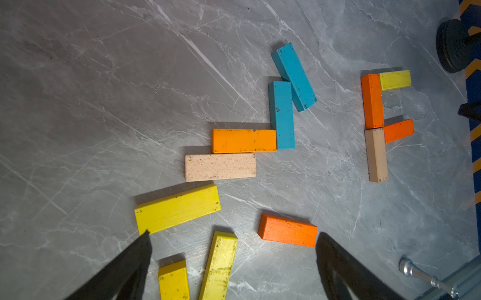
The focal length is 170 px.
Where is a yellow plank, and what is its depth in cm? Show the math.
Pixel: (172, 274)
Edges: (159, 283), (187, 280)
Size in pixels = sqrt((187 - 159)^2 + (283 - 280)^2) = 28 px
True size: about 2.9 cm
Distance from the camera = focal length * true size / size in pixels = 170 * 2.9 / 28 = 17.6 cm
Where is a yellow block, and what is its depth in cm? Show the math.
Pixel: (161, 214)
Edges: (173, 195), (181, 223)
Size in pixels = sqrt((181 - 173)^2 + (223 - 195)^2) = 29 px
True size: about 3.1 cm
Distance from the camera = focal length * true size / size in pixels = 170 * 3.1 / 29 = 18.2 cm
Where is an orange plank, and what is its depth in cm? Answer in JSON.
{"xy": [279, 229], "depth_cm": 22.7}
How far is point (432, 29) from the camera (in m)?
0.382
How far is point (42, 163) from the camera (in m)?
0.161
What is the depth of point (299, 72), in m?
0.244
